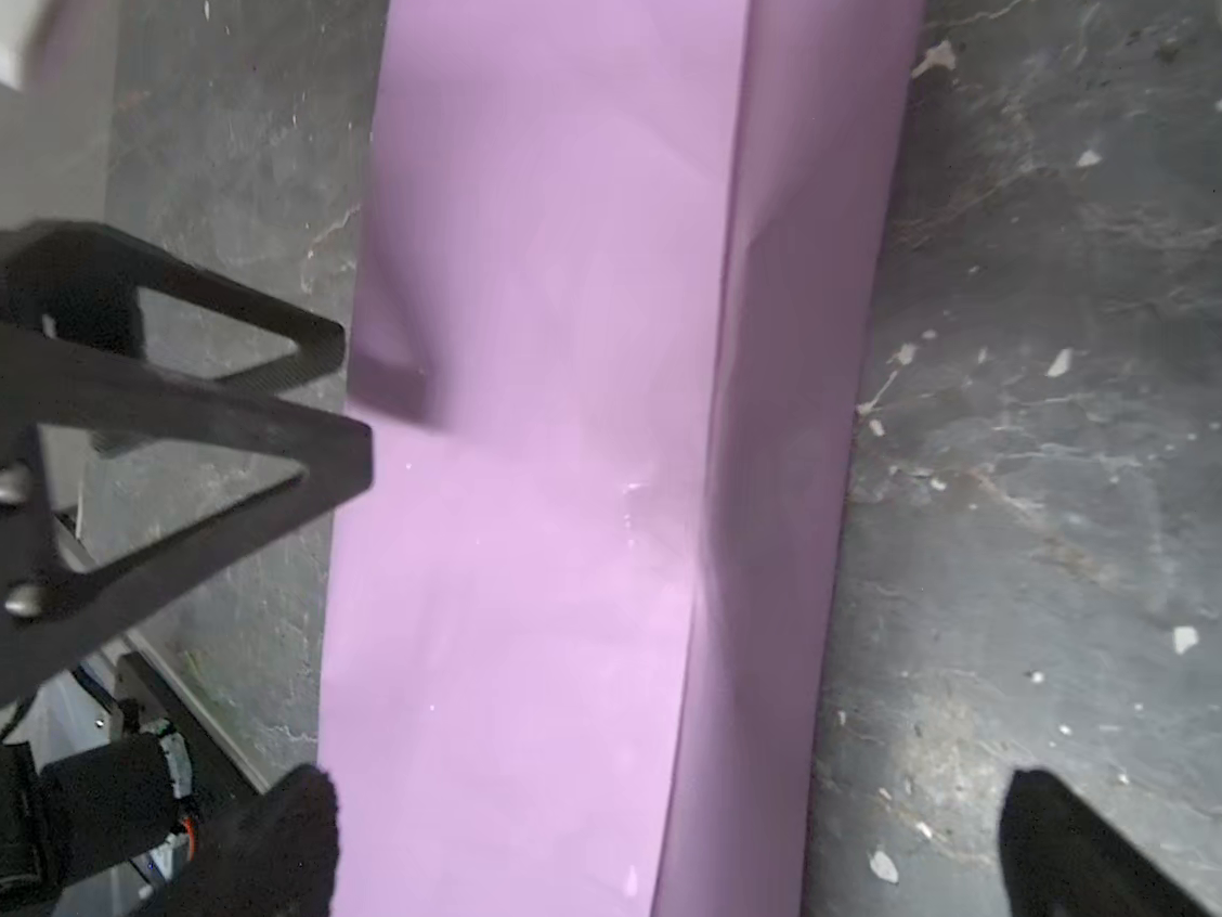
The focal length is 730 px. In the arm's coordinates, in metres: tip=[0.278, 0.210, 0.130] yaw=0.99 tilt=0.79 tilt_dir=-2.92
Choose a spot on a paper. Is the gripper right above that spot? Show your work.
Paper: pixel (642, 74)
Spot straight below the gripper: (933, 607)
Offset right in the picture ≈ -0.032 m
Offset up in the picture ≈ 0.112 m
Picture right, in the arm's axes = (cos(yaw), sin(yaw)) = (cos(0.99), sin(0.99)) = (0.549, 0.836)
Picture up, in the arm's axes = (-sin(yaw), cos(yaw)) = (-0.836, 0.549)
Move = offset right · picture right + offset up · picture up = -0.032 · (0.549, 0.836) + 0.112 · (-0.836, 0.549) = (-0.111, 0.035) m
New position = tip + move = (0.278, 0.210) + (-0.111, 0.035) = (0.167, 0.245) m
Length of the move = √((-0.111)² + 0.035²) = 0.116 m
Lined up (within 0.02 m)? 0.116 ≥ 0.02, so no
